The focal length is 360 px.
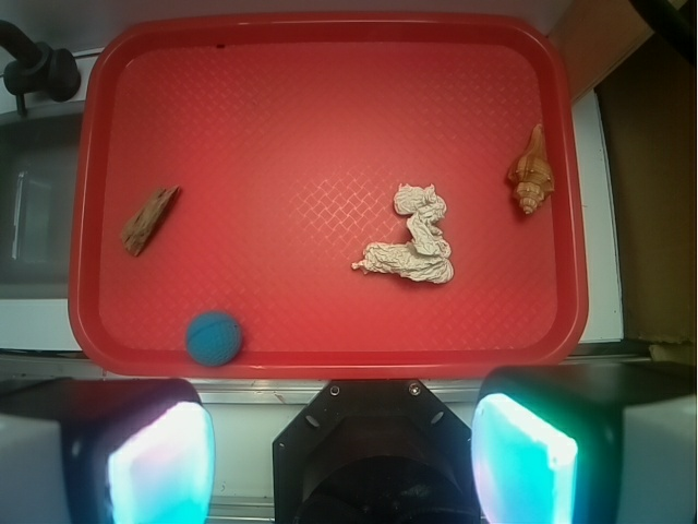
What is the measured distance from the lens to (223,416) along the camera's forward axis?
0.288 meters

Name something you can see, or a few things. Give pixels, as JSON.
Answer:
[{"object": "wood chip", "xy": [149, 219]}, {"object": "crumpled white paper wad", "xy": [416, 242]}, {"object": "tan spiral seashell", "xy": [531, 171]}, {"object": "blue ball", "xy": [213, 337]}]
